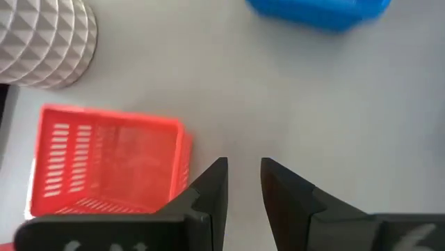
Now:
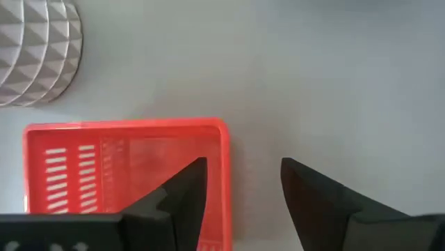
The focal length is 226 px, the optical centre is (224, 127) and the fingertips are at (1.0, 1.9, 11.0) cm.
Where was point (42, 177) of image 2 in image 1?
[48, 151]
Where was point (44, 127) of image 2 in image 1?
[57, 108]
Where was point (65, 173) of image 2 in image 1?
[65, 150]
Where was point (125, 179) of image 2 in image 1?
[108, 160]
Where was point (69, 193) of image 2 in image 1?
[66, 166]
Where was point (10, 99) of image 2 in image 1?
[32, 81]
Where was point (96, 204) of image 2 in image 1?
[84, 178]
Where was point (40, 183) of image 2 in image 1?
[45, 155]
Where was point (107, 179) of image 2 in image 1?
[97, 156]
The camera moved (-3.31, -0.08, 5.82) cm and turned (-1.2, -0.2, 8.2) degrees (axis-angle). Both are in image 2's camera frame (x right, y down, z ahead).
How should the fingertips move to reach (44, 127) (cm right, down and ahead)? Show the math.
In image 1: (57, 108)
Lens distortion: small, but the shift is too small to rely on once the turn is undone
Depth by eye ≈ 14.4 cm
Right of the camera = (x − centre x) × depth / focal length = (44 − 224) × 14.4 / 226 = -11.5 cm
Down from the camera = (y − centre y) × depth / focal length = (127 − 127) × 14.4 / 226 = 0.0 cm
From the fingertips = (right, down, depth) − fingertips = (-11.5, 0.0, 14.4) − (1.0, 1.9, 11.0) = (-12.5, -1.9, 3.4) cm
Between the fingers? no
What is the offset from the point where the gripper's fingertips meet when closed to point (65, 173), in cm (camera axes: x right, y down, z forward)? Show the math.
In image 1: (65, 150)
Lens distortion: small
Corrected for the turn = (65, 150) rotated by (1.2, 0.2, -8.2) degrees = (71, 167)
Shift in x = 71 − 65 = 6 px, too small to triangulate
Depth by eye ≈ 16.7 cm
Right of the camera ≈ -12.0 cm
Down from the camera ≈ 3.5 cm
From the fingertips = (right, down, depth) − fingertips = (-12.0, 3.5, 16.7) − (1.0, 1.9, 11.0) = (-13.0, 1.6, 5.7) cm
Between the fingers? no
